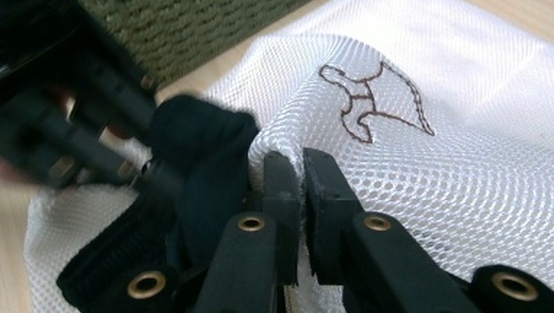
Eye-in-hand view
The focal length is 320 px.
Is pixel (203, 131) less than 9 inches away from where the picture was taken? yes
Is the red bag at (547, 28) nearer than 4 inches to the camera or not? not in frame
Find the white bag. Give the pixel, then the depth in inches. (425, 177), 6 inches
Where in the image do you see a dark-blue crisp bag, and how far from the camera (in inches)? not in view
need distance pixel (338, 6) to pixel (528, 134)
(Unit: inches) 9 inches
